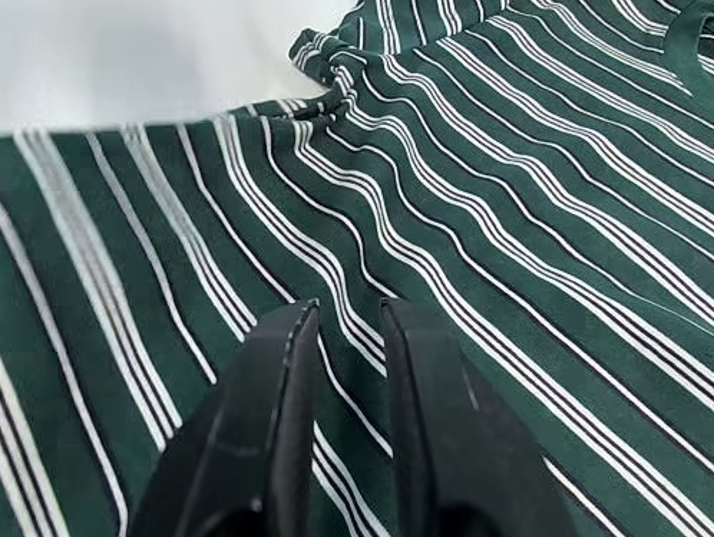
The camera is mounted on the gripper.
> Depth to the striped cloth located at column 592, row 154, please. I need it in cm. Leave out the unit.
20.7
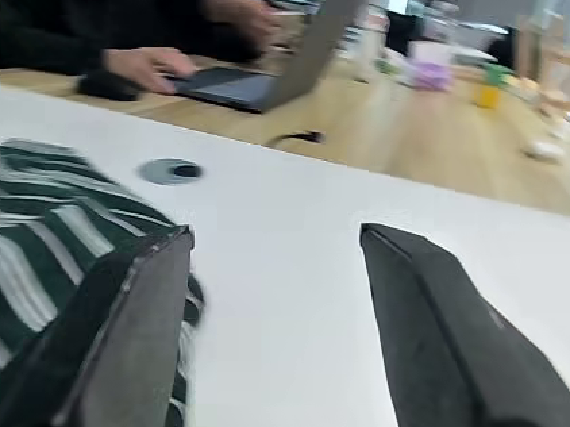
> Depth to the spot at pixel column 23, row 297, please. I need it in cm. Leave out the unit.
16.3
